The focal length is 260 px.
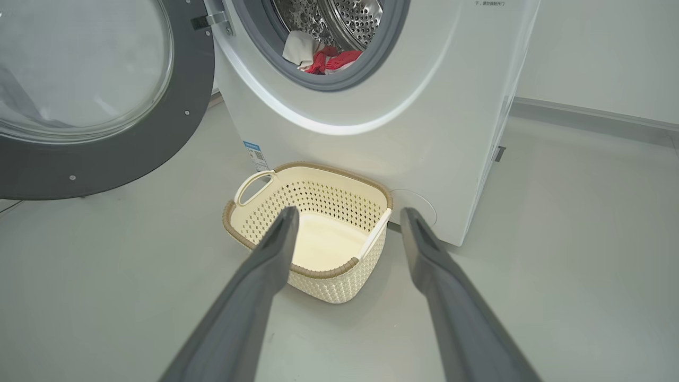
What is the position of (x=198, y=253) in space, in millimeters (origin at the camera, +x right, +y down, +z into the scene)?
(-337, 100, 623)

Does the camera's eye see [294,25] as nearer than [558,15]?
Yes

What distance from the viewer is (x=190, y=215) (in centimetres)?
72.6

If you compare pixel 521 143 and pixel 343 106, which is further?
pixel 521 143

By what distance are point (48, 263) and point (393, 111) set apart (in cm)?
93.6

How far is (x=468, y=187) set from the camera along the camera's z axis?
1.375 feet

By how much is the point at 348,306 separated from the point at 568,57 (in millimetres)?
862

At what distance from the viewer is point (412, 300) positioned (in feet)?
1.571

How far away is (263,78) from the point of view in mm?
515

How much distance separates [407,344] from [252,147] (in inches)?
21.90

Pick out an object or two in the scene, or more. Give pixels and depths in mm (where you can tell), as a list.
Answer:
- steel drum [349,12]
- washing machine [424,106]: 363 mm

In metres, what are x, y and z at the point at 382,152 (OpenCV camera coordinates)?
(0.073, -0.104, 0.456)

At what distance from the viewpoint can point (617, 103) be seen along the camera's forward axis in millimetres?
681

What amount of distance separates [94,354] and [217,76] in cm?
60.0

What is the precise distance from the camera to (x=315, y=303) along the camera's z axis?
49.8cm

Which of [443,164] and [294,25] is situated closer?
[443,164]

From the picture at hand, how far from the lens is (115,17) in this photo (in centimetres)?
35.8

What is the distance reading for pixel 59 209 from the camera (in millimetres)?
817
